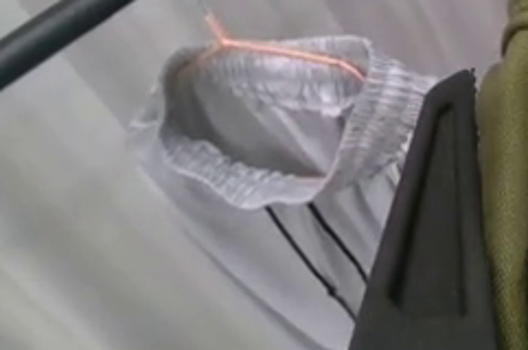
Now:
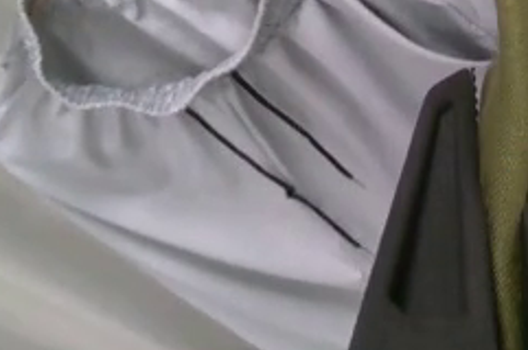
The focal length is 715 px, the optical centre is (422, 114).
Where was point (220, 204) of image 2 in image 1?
[270, 295]
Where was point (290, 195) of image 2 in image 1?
[331, 294]
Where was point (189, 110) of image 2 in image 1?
[267, 208]
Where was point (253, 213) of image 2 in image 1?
[297, 310]
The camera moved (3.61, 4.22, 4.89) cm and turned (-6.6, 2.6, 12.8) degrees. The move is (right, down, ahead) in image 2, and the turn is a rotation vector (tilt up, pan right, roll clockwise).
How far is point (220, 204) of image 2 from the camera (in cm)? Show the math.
Same point in image 1: (270, 295)
Lens distortion: small
Without the rotation = (270, 295) rotated by (6.6, -2.6, -12.8) degrees = (275, 243)
Shift in x = 275 - 220 = 55 px
Pixels from centre = 275 - 422 = -147 px
Depth = (focal length · move right - pixels from centre · move ahead) / shift = (715 · 3.61 - (-147) · 4.89) / 55 = (2581.15 - (-718.83)) / 55 = 3299.98 / 55 = 60.0 cm
